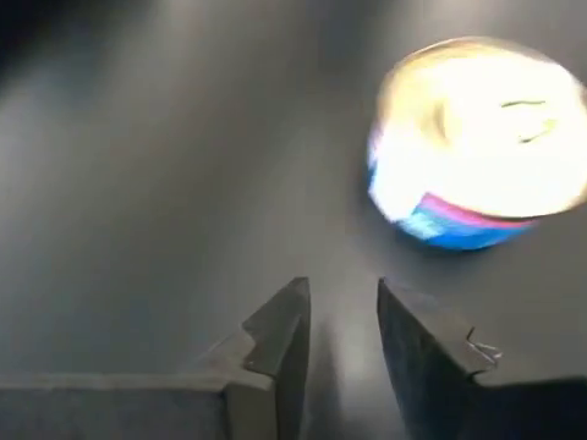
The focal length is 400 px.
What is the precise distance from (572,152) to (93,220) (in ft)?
0.618

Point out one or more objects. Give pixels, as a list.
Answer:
- gold-lidded tin [483, 139]

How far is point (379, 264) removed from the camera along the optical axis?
0.169m

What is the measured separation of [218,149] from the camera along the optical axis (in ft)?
0.618

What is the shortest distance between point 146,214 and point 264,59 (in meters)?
0.105

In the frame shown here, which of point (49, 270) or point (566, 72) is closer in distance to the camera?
point (49, 270)

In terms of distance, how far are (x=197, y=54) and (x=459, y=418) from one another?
208mm

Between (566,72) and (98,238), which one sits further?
(566,72)

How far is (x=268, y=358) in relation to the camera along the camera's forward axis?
0.062 m

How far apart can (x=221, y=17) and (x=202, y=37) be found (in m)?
0.019

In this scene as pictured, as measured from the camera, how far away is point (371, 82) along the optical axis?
21.1cm

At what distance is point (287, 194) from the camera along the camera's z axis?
18.1 centimetres

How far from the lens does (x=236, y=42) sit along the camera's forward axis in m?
0.217

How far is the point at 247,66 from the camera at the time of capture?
0.211 meters

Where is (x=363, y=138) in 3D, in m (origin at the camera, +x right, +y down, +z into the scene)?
(0.035, -0.040, 0.196)

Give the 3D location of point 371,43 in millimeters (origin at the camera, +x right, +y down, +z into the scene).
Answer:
(44, -100, 222)

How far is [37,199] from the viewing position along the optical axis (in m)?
0.173

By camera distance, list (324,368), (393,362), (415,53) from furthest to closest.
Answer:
(415,53) > (324,368) > (393,362)
